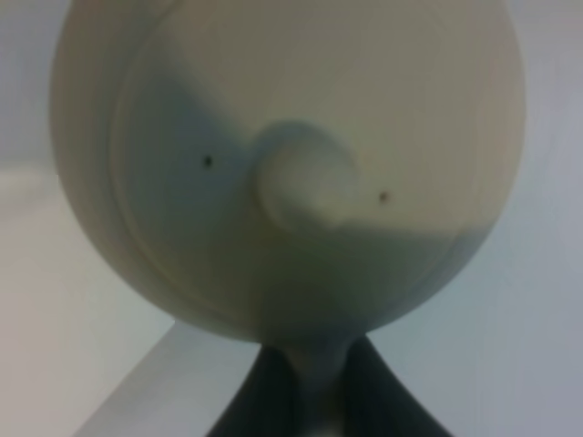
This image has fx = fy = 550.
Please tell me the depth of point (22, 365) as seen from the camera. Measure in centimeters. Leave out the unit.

28.6

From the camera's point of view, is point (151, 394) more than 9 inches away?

yes

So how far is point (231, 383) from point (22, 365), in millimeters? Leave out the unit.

181

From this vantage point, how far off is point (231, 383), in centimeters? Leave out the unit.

43.2

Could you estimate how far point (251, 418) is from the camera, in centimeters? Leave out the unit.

8.5

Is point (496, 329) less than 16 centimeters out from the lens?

no

